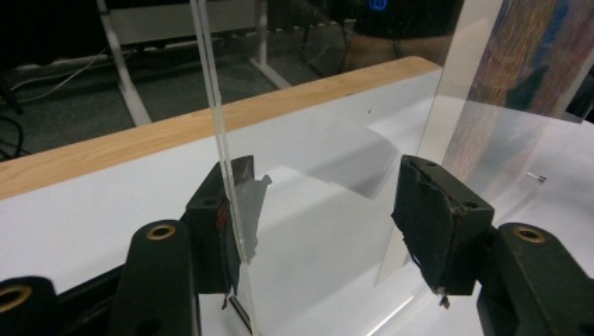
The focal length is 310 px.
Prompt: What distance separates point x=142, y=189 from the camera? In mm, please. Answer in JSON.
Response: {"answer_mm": 283}

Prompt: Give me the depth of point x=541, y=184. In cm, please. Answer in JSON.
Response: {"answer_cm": 33.4}

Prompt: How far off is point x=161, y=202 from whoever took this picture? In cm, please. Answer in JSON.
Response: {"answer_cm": 27.4}

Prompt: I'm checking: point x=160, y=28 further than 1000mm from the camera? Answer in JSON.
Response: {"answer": true}

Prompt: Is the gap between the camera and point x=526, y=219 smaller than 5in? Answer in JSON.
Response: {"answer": false}

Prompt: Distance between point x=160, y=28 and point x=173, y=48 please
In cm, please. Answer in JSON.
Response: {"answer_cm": 47.2}

